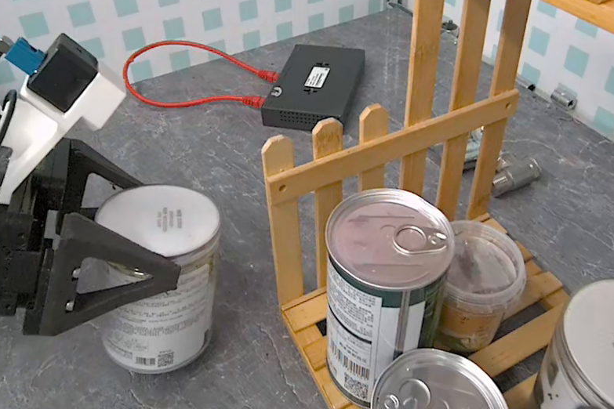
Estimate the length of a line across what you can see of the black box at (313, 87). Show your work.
Actual span ~ 10.3 cm
Endpoints: (275, 83), (355, 92)
Apparent span = sqrt((355 - 275)**2 + (92 - 83)**2) = 81 px
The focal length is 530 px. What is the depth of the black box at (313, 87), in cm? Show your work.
Depth = focal length * actual span / apparent span = 530 * 10.3 / 81 = 67.4 cm
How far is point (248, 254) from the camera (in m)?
0.495
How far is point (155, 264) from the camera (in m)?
0.325
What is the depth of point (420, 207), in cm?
33.2
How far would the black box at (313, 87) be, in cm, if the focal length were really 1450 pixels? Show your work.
Depth = focal length * actual span / apparent span = 1450 * 10.3 / 81 = 184.4 cm
